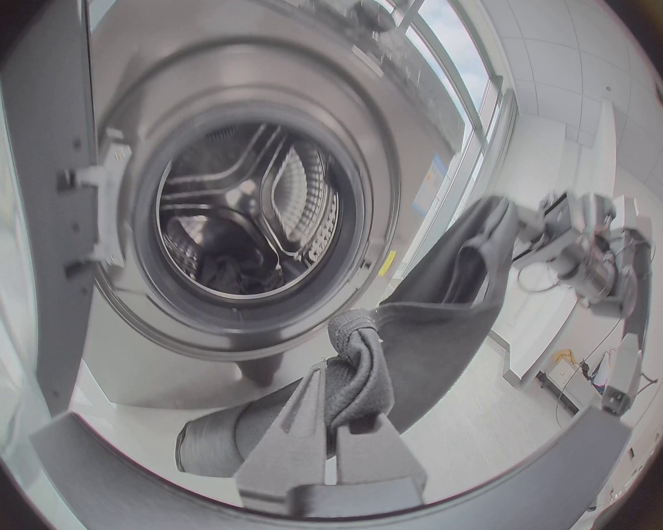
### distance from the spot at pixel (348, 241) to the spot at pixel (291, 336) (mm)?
Close to 210 mm.

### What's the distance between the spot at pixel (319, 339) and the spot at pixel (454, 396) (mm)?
Roughly 908 mm.

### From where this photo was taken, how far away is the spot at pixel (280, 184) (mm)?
It's roughly 467 mm from the lens.

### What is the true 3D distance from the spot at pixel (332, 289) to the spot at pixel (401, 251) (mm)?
roughly 169 mm

